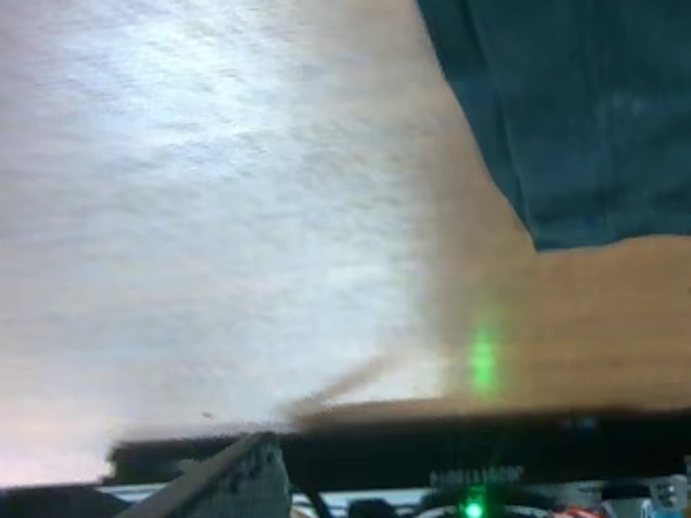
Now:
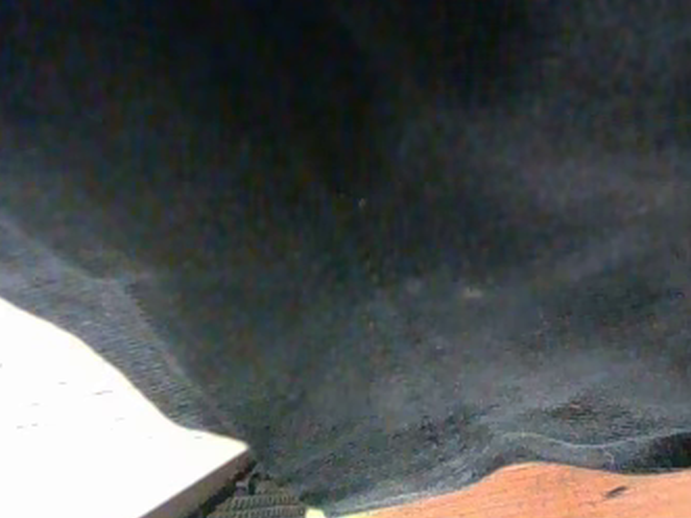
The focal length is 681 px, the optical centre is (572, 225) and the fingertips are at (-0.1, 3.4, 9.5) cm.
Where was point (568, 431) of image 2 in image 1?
[674, 207]
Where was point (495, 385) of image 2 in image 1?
[641, 173]
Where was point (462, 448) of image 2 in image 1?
[615, 211]
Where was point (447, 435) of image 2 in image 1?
[609, 201]
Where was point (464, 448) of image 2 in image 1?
[616, 212]
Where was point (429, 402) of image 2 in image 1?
[606, 176]
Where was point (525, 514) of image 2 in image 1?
[637, 294]
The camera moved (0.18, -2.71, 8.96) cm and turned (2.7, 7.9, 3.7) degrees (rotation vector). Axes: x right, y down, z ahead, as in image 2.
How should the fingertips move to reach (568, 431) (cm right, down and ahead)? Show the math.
In image 1: (674, 207)
Lens distortion: small
Corrected for the turn = (674, 207) rotated by (-2.7, -7.9, -3.7) degrees = (579, 236)
Disparity in y = 236 - 431 = -195 px
Pixels from centre = 236 - 225 = 11 px
Depth = (focal length * move down - pixels from centre * move ahead) / disparity = (681 * (-2.71) - 11 * 8.96) / (-195) = (-1845.51 - 98.56) / (-195) = -1944.07 / (-195) = 10.0 cm
Right of the camera = (x - centre x) * depth / focal length = (568 - 572) * 10.0 / 681 = -0.1 cm
Down from the camera = (y - centre y) * depth / focal length = (431 - 225) * 10.0 / 681 = 3.0 cm
From the fingertips = (right, down, depth) - fingertips = (-0.1, 3.0, 10.0) - (-0.1, 3.4, 9.5) = (0.0, -0.4, 0.5) cm
Would the fingertips close on that exact spot? maybe
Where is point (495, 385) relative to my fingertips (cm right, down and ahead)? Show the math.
In image 1: (641, 173)
Lens distortion: small
Corrected for the turn = (641, 173) rotated by (-2.7, -7.9, -3.7) degrees = (544, 204)
Disparity in y = 204 - 385 = -181 px
Pixels from centre = 204 - 225 = -21 px
Depth = (focal length * move down - pixels from centre * move ahead) / disparity = (681 * (-2.71) - (-21) * 8.96) / (-181) = (-1845.51 - (-188.16)) / (-181) = -1657.35 / (-181) = 9.2 cm
Right of the camera = (x - centre x) * depth / focal length = (495 - 572) * 9.2 / 681 = -1.0 cm
Down from the camera = (y - centre y) * depth / focal length = (385 - 225) * 9.2 / 681 = 2.2 cm
From the fingertips = (right, down, depth) - fingertips = (-1.0, 2.2, 9.2) - (-0.1, 3.4, 9.5) = (-0.9, -1.2, -0.3) cm
Would the fingertips close on that exact spot? maybe
